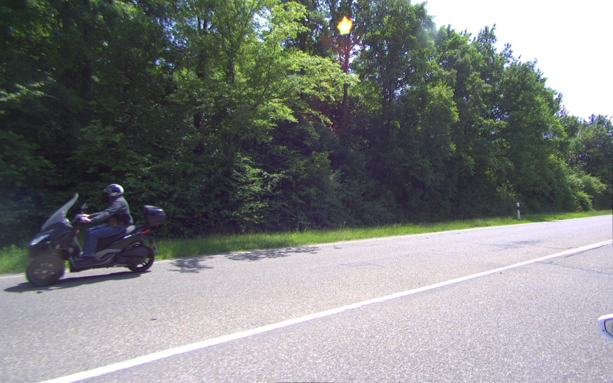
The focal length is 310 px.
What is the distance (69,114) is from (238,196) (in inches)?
266

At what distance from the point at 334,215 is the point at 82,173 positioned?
10903 mm

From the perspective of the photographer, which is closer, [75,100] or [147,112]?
[75,100]

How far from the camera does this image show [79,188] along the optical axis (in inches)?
401

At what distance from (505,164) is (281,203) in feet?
70.3

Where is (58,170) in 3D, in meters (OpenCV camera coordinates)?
(-9.40, -0.85, 11.82)

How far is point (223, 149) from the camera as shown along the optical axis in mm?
13687

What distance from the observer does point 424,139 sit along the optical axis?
20448 mm

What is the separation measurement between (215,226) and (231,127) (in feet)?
12.4

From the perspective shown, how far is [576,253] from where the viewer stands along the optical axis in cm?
827

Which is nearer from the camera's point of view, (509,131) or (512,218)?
(512,218)

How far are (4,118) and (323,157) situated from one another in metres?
12.2

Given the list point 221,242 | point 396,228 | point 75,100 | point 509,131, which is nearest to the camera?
point 221,242

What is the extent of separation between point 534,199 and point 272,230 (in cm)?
3298

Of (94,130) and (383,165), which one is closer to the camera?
(94,130)

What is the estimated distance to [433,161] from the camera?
22196mm

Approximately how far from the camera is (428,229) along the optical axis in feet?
46.4

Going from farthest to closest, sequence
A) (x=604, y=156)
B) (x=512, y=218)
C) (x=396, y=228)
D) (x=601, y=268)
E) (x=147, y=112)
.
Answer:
(x=604, y=156)
(x=512, y=218)
(x=147, y=112)
(x=396, y=228)
(x=601, y=268)

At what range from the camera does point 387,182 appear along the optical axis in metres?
20.1

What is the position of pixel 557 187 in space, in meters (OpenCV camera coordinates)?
(27.93, -0.63, 35.32)

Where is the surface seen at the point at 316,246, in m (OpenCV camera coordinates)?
(0.22, 1.50, 9.35)

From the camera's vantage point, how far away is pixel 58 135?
11.3 meters

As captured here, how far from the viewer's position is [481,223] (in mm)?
17014
